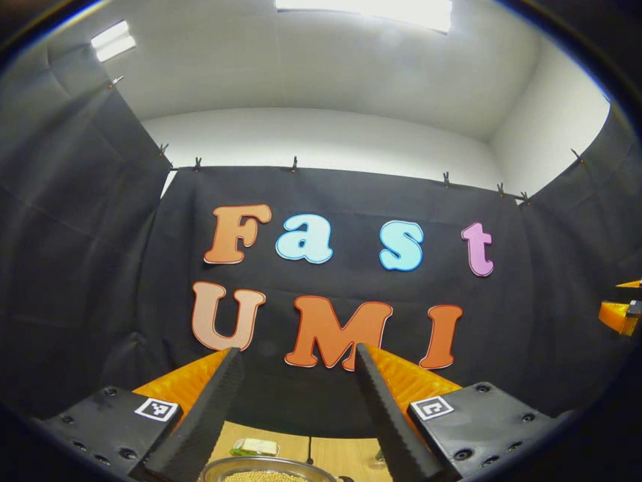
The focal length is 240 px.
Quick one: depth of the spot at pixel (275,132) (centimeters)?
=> 200.1 cm
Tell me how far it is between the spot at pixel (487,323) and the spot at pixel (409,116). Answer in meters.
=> 2.401 m
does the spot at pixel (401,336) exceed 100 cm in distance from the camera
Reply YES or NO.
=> NO
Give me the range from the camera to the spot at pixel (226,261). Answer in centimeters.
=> 84.3 cm
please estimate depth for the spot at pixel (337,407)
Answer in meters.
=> 0.635 m
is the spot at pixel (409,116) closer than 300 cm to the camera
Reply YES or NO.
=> YES
